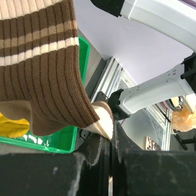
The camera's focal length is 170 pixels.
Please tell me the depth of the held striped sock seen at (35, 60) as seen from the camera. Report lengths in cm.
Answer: 12.3 cm
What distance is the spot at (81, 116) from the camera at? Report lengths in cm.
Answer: 10.6 cm
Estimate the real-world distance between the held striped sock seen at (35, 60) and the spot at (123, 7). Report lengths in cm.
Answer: 21.2 cm
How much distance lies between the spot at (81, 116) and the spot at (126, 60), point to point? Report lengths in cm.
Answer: 71.4 cm
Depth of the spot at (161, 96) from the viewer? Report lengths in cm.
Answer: 40.6 cm
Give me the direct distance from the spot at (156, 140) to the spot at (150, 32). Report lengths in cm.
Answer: 53.2 cm
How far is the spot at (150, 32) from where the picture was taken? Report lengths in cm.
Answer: 64.2 cm
